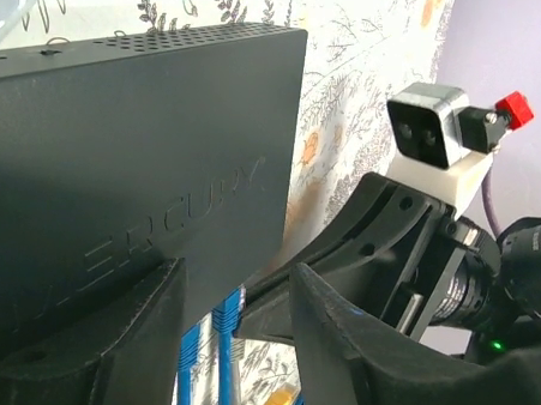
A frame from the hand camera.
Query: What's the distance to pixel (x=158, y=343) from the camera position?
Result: about 10.2cm
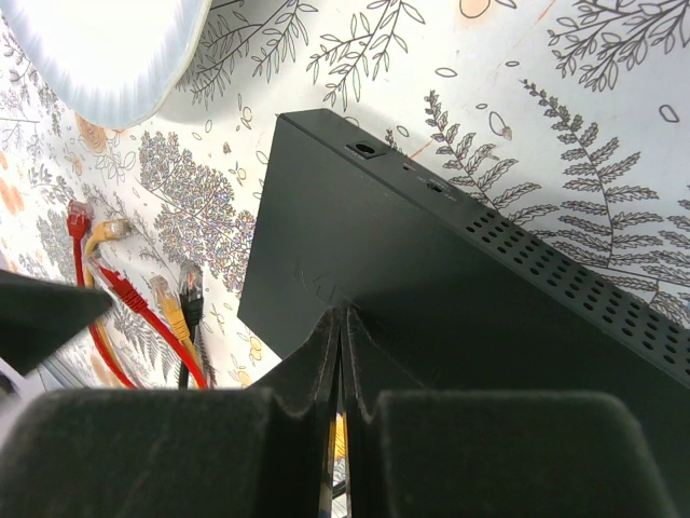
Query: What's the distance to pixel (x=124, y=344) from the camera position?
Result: about 38.7cm
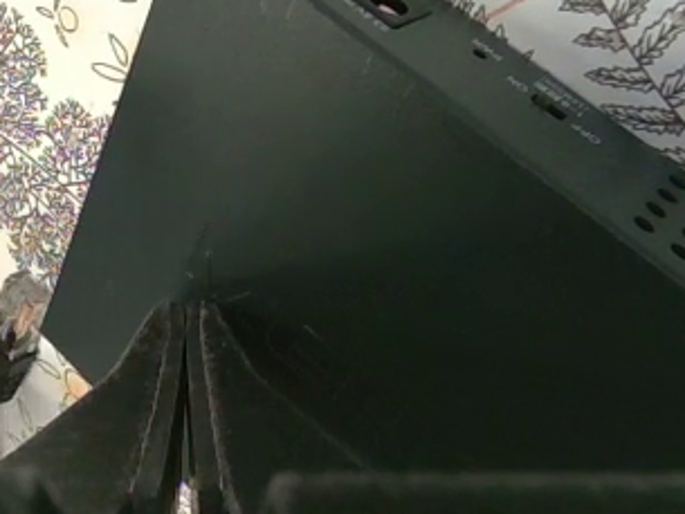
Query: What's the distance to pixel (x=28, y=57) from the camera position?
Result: about 18.6cm
